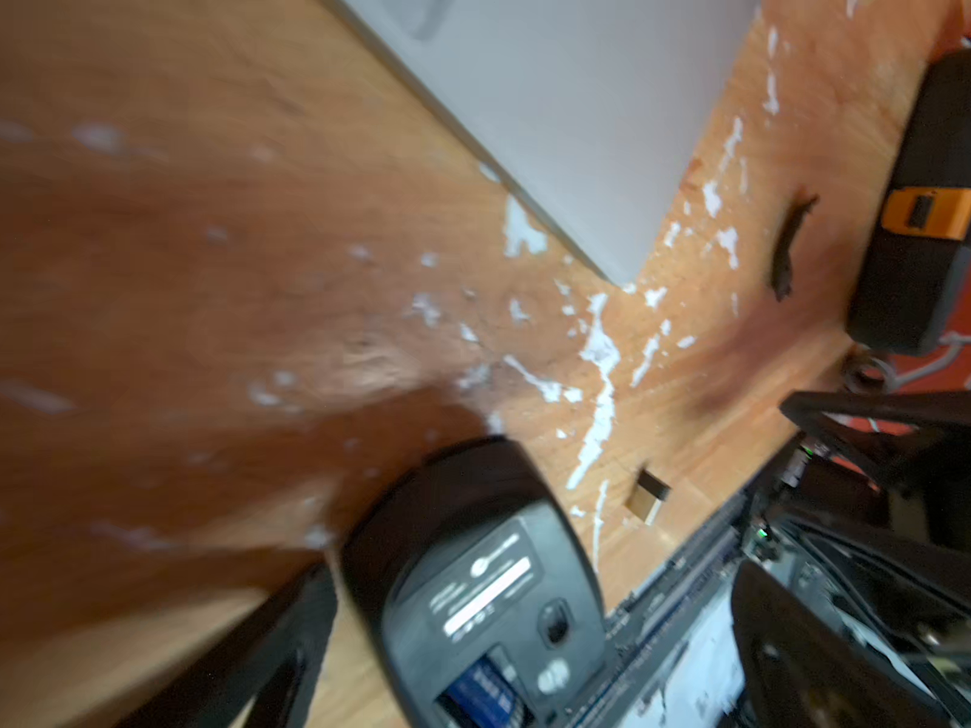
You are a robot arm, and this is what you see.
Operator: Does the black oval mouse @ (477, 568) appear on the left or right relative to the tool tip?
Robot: left
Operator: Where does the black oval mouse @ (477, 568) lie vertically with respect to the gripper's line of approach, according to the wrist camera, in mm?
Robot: up 5 millimeters
